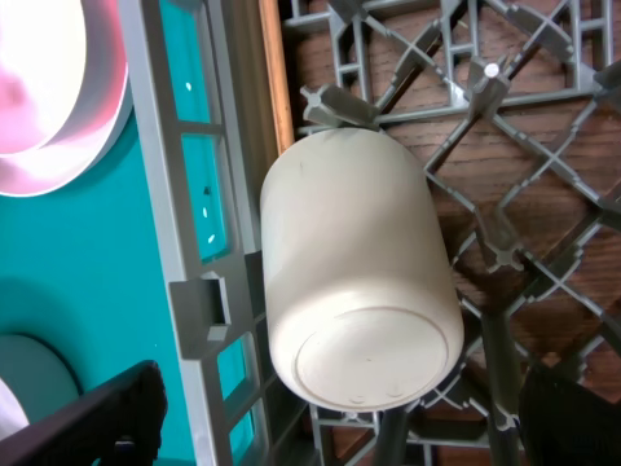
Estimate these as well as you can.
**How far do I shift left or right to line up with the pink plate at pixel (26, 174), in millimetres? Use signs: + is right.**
-200

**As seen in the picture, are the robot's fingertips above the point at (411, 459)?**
yes

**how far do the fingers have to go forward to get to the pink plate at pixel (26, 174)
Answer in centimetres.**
18.1

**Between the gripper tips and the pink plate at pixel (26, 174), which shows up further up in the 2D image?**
the pink plate at pixel (26, 174)

